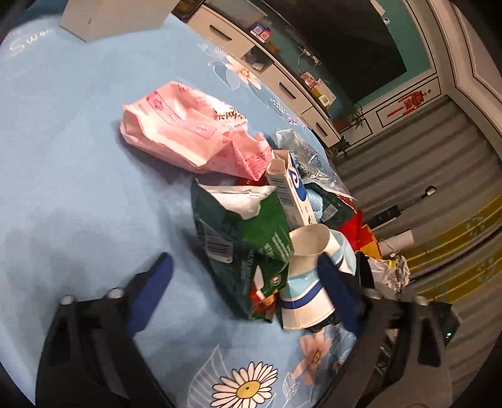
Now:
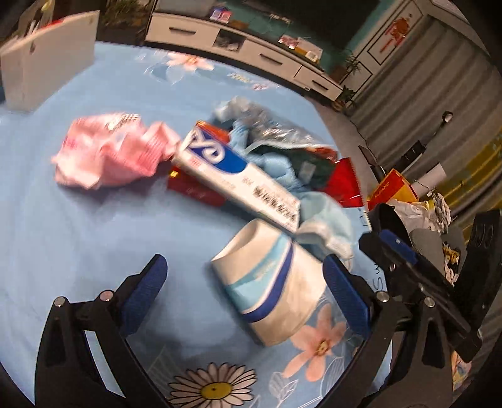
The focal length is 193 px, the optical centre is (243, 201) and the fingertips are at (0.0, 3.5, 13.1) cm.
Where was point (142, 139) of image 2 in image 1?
[260, 146]
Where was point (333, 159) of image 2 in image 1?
[354, 209]
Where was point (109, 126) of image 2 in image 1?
[216, 111]
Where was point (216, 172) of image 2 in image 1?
[296, 196]
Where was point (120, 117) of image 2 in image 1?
[228, 109]
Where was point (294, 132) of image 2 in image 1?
[333, 180]
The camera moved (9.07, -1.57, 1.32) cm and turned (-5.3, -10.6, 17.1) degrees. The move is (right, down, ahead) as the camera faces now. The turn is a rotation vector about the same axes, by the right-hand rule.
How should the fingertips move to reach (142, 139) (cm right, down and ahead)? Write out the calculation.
Same point in image 1: (260, 146)
Lens distortion: too large to triangulate
Estimated depth ~ 11.5 cm
Right of the camera ~ -6.9 cm
Down from the camera ~ -4.3 cm
From the fingertips = (right, down, depth) - fingertips = (-6.9, -4.3, 11.5) - (0.0, 3.5, 13.1) = (-6.9, -7.8, -1.6) cm
Would closing now pinch that exact spot? no
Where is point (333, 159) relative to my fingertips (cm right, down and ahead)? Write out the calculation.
Same point in image 1: (354, 209)
Lens distortion: too large to triangulate
Estimated depth ~ 19.1 cm
Right of the camera ~ 9.8 cm
Down from the camera ~ -4.6 cm
From the fingertips = (right, down, depth) - fingertips = (9.8, -4.6, 19.1) - (0.0, 3.5, 13.1) = (9.8, -8.1, 6.0) cm
Would closing now pinch that exact spot? no
